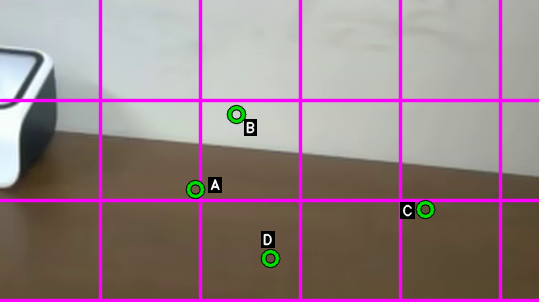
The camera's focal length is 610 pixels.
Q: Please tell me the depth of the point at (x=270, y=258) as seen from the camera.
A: Depth: 17.6 in.
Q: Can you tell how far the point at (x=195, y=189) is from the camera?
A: The depth is 21.2 in.
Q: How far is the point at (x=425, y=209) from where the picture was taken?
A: Estimated at 21.4 in.
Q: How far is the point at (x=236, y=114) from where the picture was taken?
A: Its depth is about 24.5 in.
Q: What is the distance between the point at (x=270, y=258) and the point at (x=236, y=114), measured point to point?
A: 8.3 in
